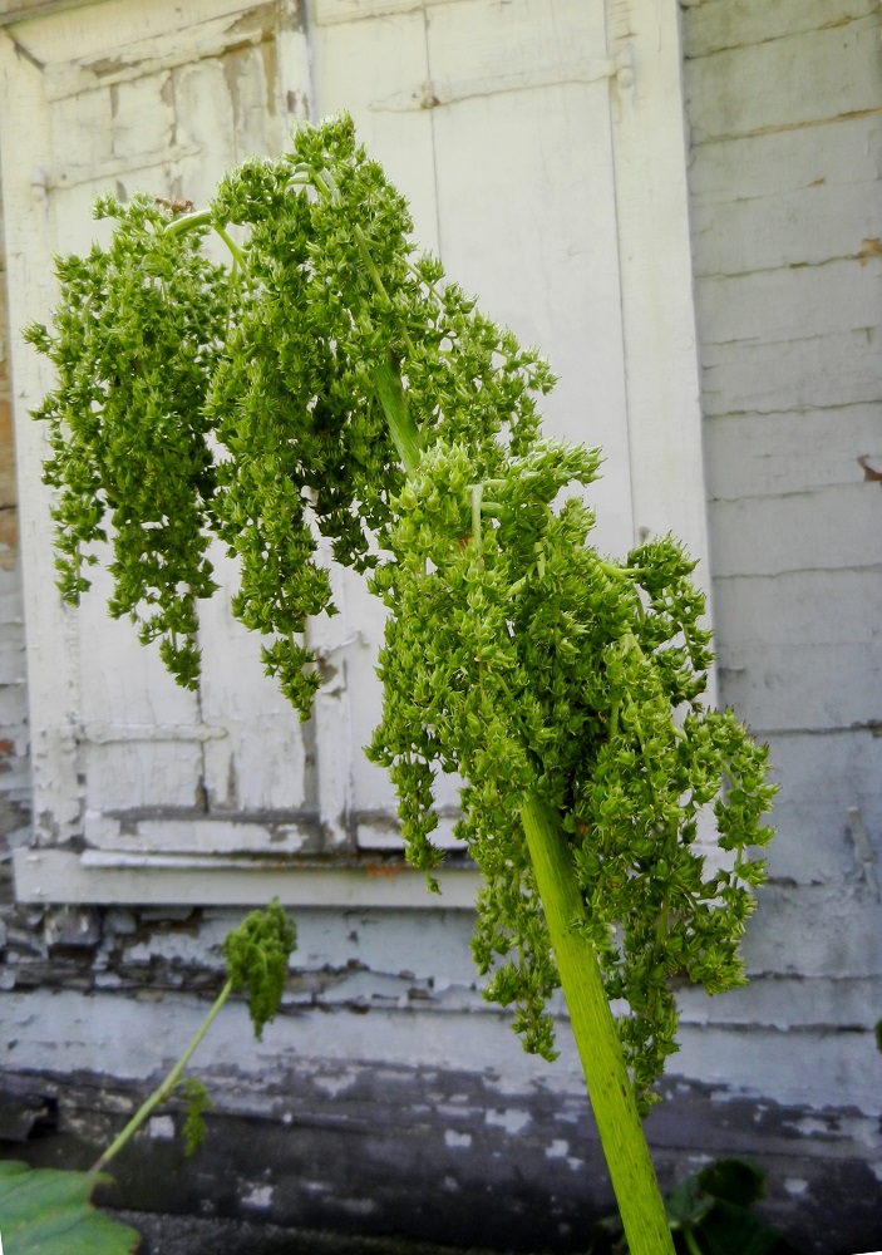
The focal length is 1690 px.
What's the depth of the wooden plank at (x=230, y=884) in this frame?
2.20 m, roughly.
